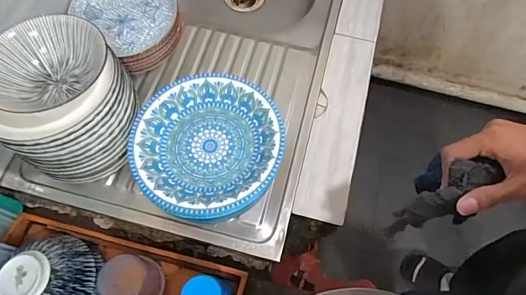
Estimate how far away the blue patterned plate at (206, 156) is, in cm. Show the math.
Edges: (127, 146), (284, 146)
Physical size ≈ 23.8 cm
Size in the image = 284 - 127 = 157 px
Focal length ≈ 380 px
Depth = focal length × physical size / size in the image = 380 × 23.8 / 157 = 57.6 cm
